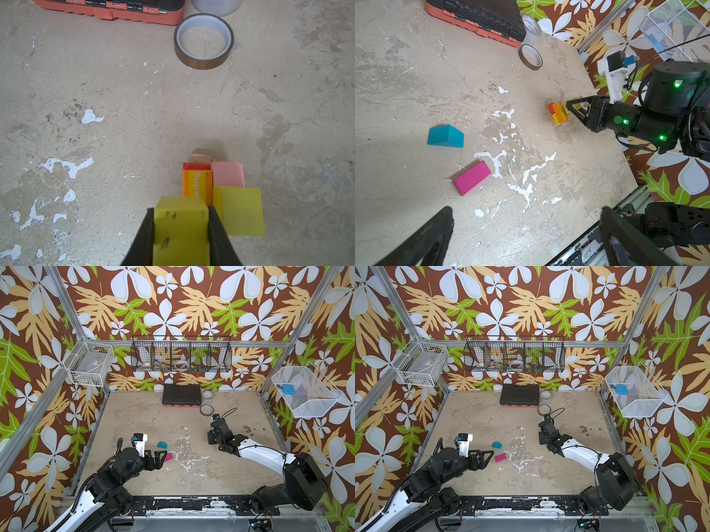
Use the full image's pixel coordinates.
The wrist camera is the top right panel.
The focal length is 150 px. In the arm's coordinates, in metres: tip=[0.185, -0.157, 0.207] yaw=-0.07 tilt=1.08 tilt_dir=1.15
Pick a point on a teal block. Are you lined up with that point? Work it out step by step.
Teal block: pixel (445, 136)
Spot straight below the gripper: (457, 220)
Gap right in the image ≈ -0.047 m
Gap up in the image ≈ 0.116 m
Image right, in the arm's axes = (cos(yaw), sin(yaw)) = (cos(-0.07), sin(-0.07)) = (0.998, -0.070)
Image up, in the arm's axes = (-sin(yaw), cos(yaw)) = (0.070, 0.998)
Move = gap right * image right + gap up * image up = -0.047 * (0.998, -0.070) + 0.116 * (0.070, 0.998) = (-0.039, 0.119) m
Target = tip + move = (0.185, -0.157) + (-0.039, 0.119) = (0.146, -0.038) m
Length of the move = sqrt((-0.039)^2 + 0.119^2) = 0.125 m
Lined up (within 0.02 m)? 0.125 >= 0.02, so no
